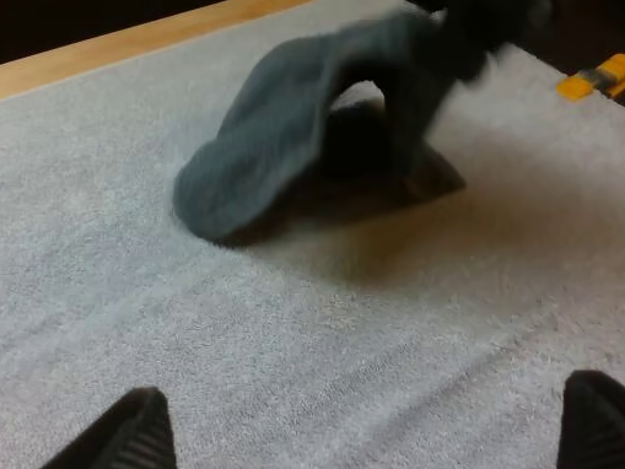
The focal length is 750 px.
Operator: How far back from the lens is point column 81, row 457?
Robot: 8.1 centimetres
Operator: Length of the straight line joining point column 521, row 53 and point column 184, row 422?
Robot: 52.7 centimetres
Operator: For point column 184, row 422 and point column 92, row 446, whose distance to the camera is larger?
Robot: Point column 184, row 422
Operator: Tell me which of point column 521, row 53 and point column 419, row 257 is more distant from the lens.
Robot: Point column 521, row 53
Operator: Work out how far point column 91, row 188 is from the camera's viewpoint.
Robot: 56.1 centimetres
